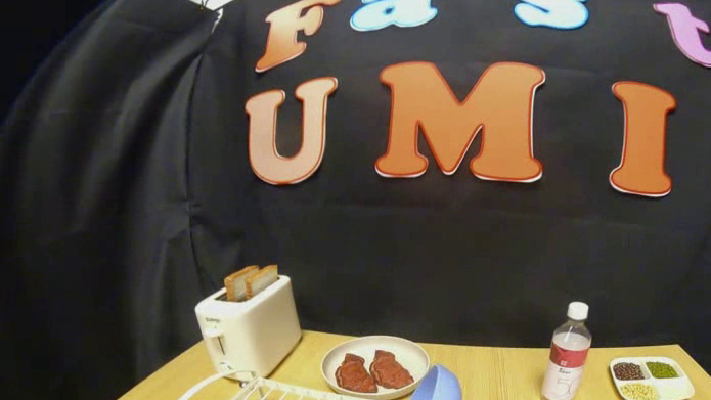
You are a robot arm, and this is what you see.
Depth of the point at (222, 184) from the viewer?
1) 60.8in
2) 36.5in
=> 2
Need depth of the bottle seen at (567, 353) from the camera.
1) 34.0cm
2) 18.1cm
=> 1
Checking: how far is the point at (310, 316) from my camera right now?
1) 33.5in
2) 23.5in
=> 1
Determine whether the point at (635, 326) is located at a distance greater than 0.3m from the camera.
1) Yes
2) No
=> 1
